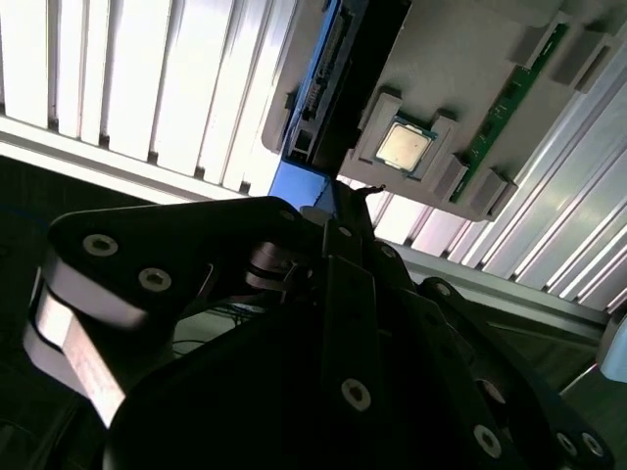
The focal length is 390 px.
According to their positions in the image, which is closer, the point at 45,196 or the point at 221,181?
the point at 221,181

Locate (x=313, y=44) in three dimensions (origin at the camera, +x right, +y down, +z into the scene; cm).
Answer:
(0.0, -12.9, 26.5)

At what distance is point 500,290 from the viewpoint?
0.39 meters

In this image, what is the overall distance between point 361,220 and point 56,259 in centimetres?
9.6

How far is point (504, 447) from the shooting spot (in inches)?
2.59

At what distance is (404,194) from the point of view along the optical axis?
0.33 metres

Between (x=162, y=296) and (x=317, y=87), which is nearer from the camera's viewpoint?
(x=162, y=296)

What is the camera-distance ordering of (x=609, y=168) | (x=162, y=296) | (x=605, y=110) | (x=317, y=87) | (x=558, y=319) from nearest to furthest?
(x=162, y=296), (x=317, y=87), (x=605, y=110), (x=609, y=168), (x=558, y=319)

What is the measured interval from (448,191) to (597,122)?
0.13 meters

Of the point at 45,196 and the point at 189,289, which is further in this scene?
the point at 45,196

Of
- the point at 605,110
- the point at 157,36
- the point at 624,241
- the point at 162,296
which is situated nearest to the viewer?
the point at 162,296

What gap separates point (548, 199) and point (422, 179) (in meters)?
0.12

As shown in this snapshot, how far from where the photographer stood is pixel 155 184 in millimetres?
336

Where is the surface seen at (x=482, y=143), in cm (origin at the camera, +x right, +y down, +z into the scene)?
(12.6, -6.6, 28.6)

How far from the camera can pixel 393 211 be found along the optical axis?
1.128 feet

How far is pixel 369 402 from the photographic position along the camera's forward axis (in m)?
0.06

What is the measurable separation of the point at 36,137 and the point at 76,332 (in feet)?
1.03

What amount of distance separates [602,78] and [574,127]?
0.121 feet

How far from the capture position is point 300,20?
258 millimetres

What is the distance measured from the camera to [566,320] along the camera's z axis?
1.360ft

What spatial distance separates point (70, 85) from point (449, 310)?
1.032 feet

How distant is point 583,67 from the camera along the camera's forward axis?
0.25m

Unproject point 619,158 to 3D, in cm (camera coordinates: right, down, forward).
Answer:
(25.1, -6.1, 31.3)
